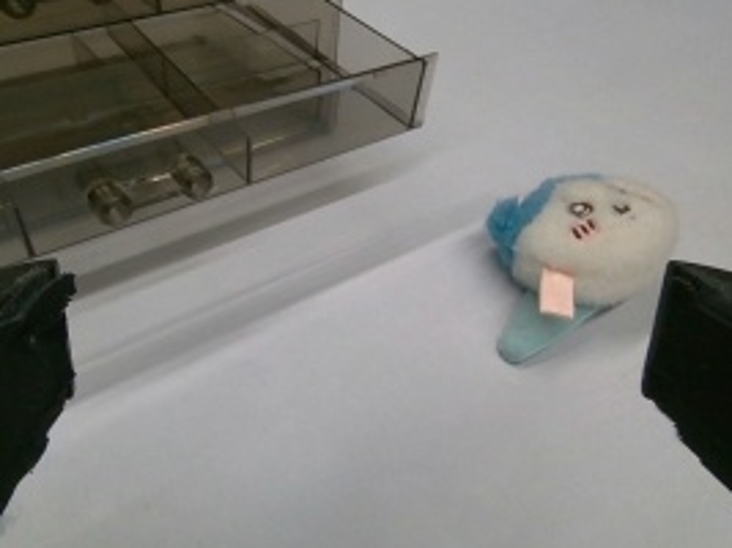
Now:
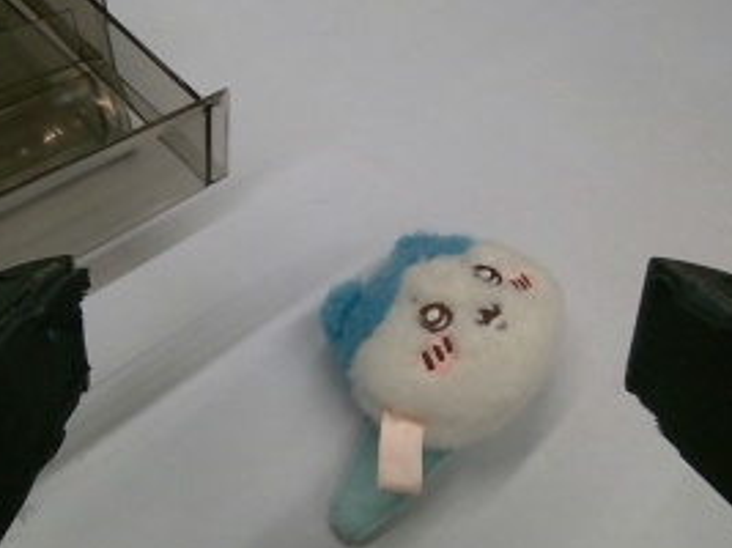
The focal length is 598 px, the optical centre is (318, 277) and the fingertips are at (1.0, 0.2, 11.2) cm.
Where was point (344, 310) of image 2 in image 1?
[508, 212]
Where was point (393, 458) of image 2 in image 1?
[551, 295]
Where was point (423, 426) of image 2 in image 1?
[573, 278]
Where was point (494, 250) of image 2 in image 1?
[623, 180]
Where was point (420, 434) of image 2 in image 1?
[571, 284]
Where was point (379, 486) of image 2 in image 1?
[541, 313]
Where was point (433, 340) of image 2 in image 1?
[580, 222]
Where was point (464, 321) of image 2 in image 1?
[603, 212]
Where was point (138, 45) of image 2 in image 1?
[363, 25]
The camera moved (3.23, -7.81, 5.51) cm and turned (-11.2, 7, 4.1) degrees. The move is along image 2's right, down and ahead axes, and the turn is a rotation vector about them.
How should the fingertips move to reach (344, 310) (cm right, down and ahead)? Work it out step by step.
Same point in image 1: (508, 212)
Lens distortion: small
Without the rotation = (508, 212) rotated by (11.2, -7, -4.1) degrees = (427, 82)
Disparity in y = 82 - 310 = -228 px
Pixels from centre = 82 - 277 = -195 px
Depth = (focal length × move down - pixels from centre × move ahead) / disparity = (598 × (-7.81) - (-195) × 5.51) / (-228) = (-4670.38 - (-1074.45)) / (-228) = -3595.93 / (-228) = 15.8 cm
Right of the camera = (x - centre x) × depth / focal length = (344 - 318) × 15.8 / 598 = 0.7 cm
Down from the camera = (y - centre y) × depth / focal length = (310 - 277) × 15.8 / 598 = 0.9 cm
Offset = (right, down, depth) - fingertips = (0.7, 0.9, 15.8) - (1.0, 0.2, 11.2) = (-0.3, 0.7, 4.6) cm
Would the fingertips close on that exact spot? no
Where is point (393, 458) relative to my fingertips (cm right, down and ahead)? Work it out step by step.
Same point in image 1: (551, 295)
Lens distortion: small
Without the rotation = (551, 295) rotated by (11.2, -7, -4.1) degrees = (470, 165)
Disparity in y = 165 - 458 = -293 px
Pixels from centre = 165 - 277 = -112 px
Depth = (focal length × move down - pixels from centre × move ahead) / disparity = (598 × (-7.81) - (-112) × 5.51) / (-293) = (-4670.38 - (-617.12)) / (-293) = -4053.26 / (-293) = 13.8 cm
Right of the camera = (x - centre x) × depth / focal length = (393 - 318) × 13.8 / 598 = 1.7 cm
Down from the camera = (y - centre y) × depth / focal length = (458 - 277) × 13.8 / 598 = 4.2 cm
Offset = (right, down, depth) - fingertips = (1.7, 4.2, 13.8) - (1.0, 0.2, 11.2) = (0.7, 4.0, 2.6) cm
Would the fingertips close on that exact spot? no
